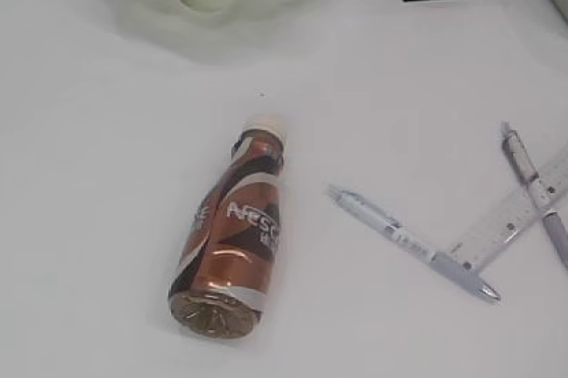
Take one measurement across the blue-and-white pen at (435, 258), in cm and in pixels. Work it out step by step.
Real size ~ 15.1 cm
Endpoints: (328, 186), (499, 301)
Apparent size = sqrt((499 - 328)**2 + (301 - 186)**2) = 206 px
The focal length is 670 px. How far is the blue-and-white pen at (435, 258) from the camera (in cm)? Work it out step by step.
Depth = focal length * real size / apparent size = 670 * 15.1 / 206 = 49.1 cm
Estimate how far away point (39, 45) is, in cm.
53.0
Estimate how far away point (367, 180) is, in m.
0.520
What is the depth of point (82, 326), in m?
0.429
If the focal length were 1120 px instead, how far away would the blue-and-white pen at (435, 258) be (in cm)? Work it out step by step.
Depth = focal length * real size / apparent size = 1120 * 15.1 / 206 = 82.1 cm
